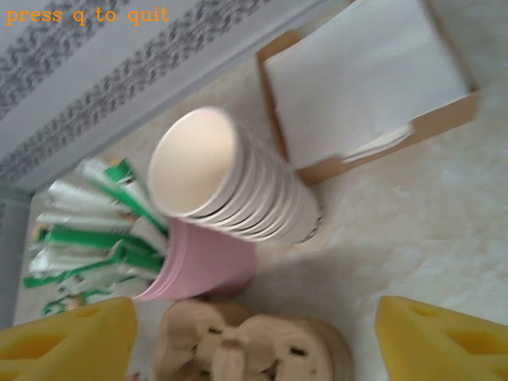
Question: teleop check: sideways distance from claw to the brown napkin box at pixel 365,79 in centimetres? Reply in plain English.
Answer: That's 13.1 centimetres to the right.

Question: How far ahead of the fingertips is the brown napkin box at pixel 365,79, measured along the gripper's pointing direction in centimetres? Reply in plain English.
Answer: 31.6 centimetres forward.

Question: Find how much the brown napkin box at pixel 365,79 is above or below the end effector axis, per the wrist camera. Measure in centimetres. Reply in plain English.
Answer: 3.5 centimetres up in the tool frame.

